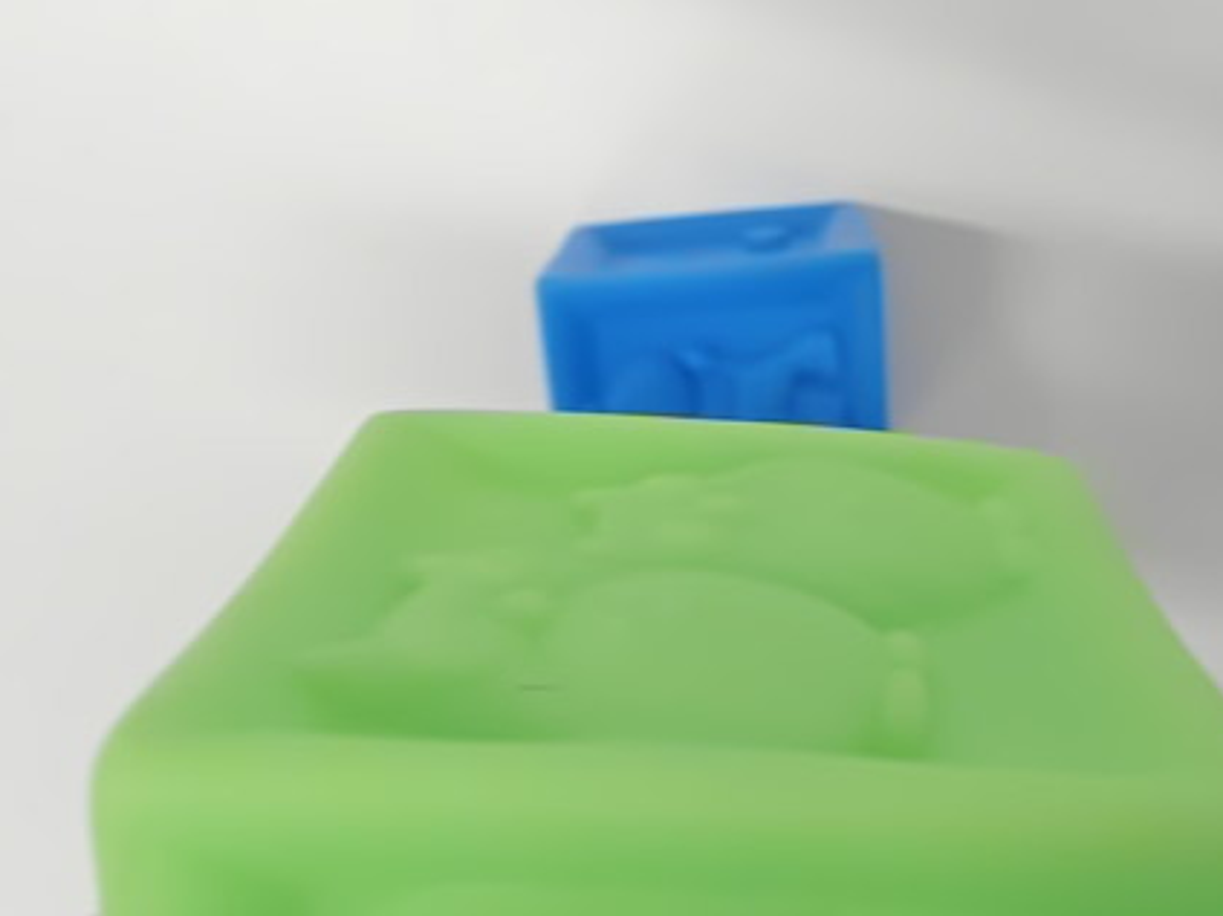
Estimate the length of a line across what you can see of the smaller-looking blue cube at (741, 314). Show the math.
Actual span ≈ 5.3 cm
Endpoints: (542, 314), (883, 314)
Apparent span = 883 - 542 = 341 px
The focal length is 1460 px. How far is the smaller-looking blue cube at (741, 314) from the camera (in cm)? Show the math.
Depth = focal length × actual span / apparent span = 1460 × 5.3 / 341 = 22.7 cm
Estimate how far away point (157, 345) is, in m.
0.283
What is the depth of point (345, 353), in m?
0.282
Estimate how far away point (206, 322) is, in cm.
28.1
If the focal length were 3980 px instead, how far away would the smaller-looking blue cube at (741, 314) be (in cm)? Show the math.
Depth = focal length × actual span / apparent span = 3980 × 5.3 / 341 = 61.9 cm
